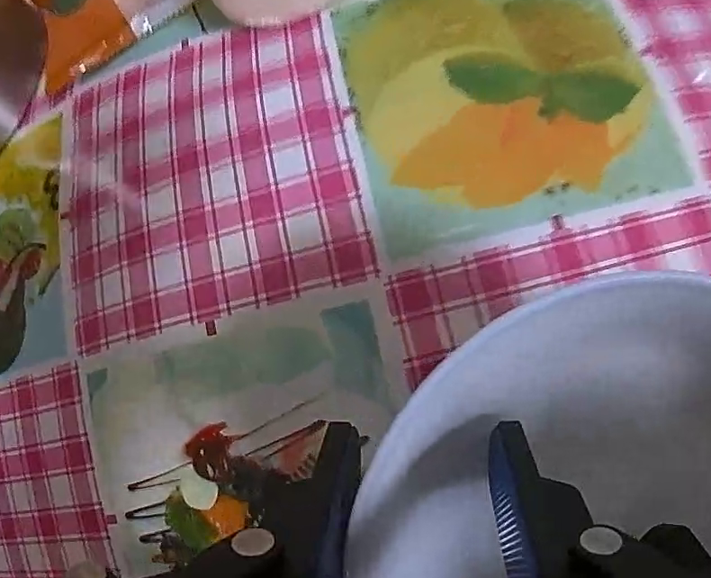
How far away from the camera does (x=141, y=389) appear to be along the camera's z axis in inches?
7.40

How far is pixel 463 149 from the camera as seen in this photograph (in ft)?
0.604

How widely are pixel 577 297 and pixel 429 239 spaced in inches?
3.46

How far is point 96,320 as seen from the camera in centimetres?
19.8

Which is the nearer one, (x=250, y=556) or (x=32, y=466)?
(x=250, y=556)

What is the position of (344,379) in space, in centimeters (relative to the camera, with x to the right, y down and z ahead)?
(-0.4, 2.9, 17.7)

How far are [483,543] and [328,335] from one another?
0.084 meters

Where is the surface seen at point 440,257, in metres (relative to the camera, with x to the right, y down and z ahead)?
(0.028, -0.010, 0.179)

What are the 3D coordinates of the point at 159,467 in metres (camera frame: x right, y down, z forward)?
(-0.071, 0.063, 0.181)

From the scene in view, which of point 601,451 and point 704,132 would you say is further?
point 704,132

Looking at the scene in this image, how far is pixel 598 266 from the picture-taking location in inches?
6.66

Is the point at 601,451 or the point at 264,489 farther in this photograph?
the point at 264,489

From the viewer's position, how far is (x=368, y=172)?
188mm

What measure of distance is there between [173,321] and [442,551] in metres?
0.123

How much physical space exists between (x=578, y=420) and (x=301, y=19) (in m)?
0.184

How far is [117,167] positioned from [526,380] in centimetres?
18.1

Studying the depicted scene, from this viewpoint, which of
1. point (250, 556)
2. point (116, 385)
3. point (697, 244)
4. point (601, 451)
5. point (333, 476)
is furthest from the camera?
point (116, 385)

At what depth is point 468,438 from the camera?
0.377 feet

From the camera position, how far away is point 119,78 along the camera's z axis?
0.727 feet

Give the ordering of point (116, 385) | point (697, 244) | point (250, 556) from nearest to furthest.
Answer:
1. point (250, 556)
2. point (697, 244)
3. point (116, 385)

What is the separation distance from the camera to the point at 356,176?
18.9 cm

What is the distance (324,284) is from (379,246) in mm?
22

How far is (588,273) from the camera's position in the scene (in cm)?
16.9
